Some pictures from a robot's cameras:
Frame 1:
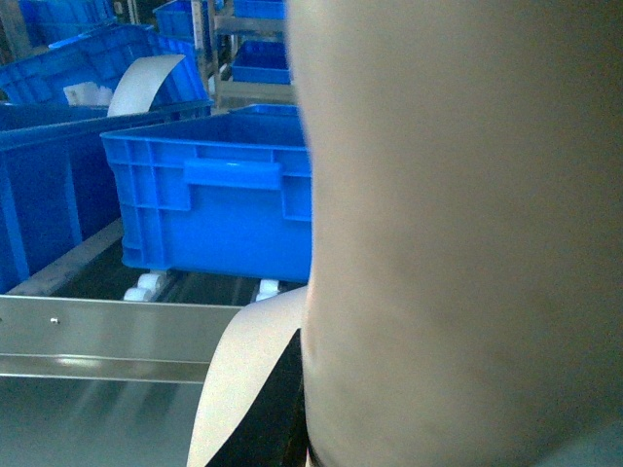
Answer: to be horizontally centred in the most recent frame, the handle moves right.
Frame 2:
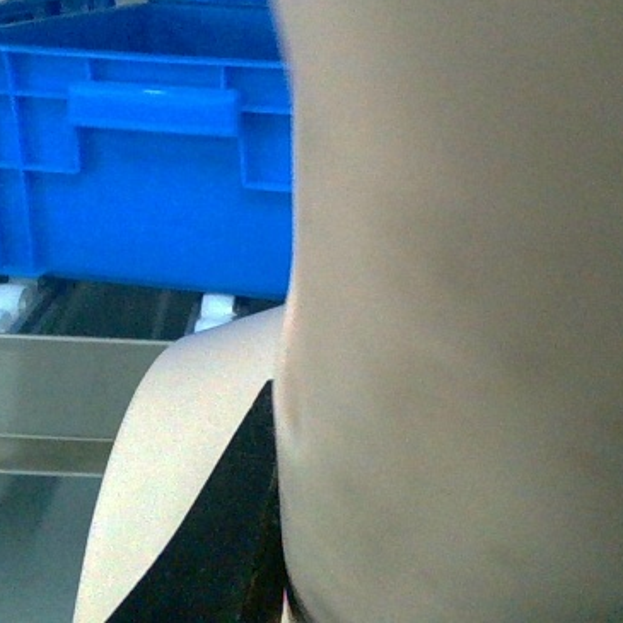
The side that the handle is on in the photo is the left.
